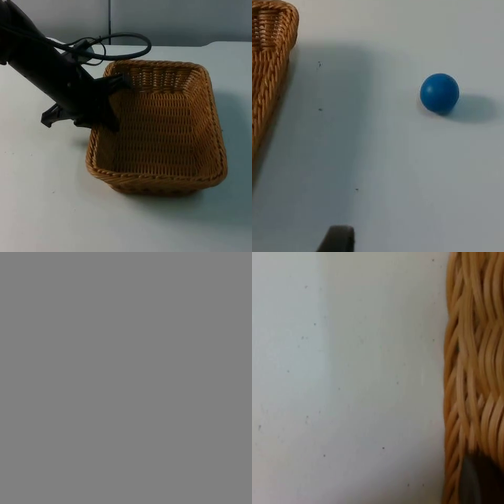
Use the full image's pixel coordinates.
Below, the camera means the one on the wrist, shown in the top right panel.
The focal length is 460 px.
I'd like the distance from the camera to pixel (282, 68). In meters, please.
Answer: 0.514 m
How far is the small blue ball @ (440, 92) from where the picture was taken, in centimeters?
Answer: 49.7 cm
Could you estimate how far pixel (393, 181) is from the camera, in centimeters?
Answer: 46.7 cm
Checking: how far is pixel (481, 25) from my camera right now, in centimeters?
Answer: 62.9 cm
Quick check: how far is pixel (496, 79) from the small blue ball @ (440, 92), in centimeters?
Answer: 9.9 cm
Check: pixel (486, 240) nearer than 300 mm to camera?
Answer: no
